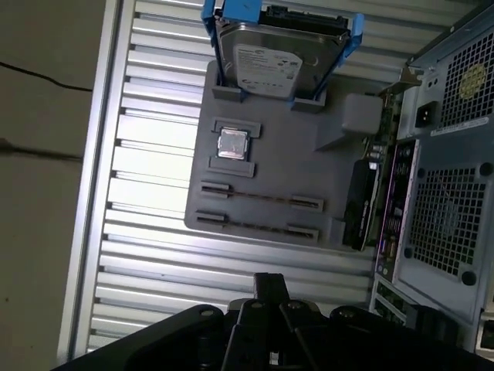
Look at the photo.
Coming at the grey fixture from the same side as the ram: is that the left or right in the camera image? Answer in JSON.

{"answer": "left"}

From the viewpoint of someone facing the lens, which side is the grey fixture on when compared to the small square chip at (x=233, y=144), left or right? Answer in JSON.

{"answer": "left"}

